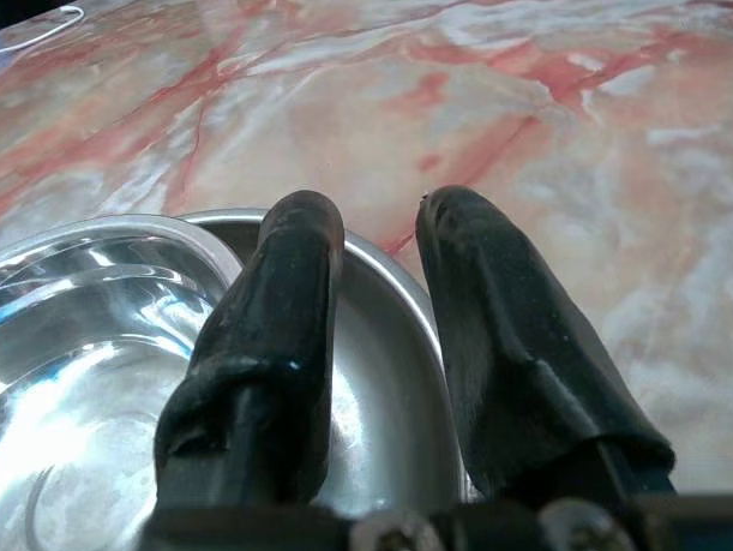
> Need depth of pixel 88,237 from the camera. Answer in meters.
0.144 meters
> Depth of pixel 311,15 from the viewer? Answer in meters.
0.417 meters
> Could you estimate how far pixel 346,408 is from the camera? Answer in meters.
0.139 meters
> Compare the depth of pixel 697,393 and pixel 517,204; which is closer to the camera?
pixel 697,393
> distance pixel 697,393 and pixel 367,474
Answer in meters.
0.093 meters
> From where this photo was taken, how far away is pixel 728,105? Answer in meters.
0.219 meters
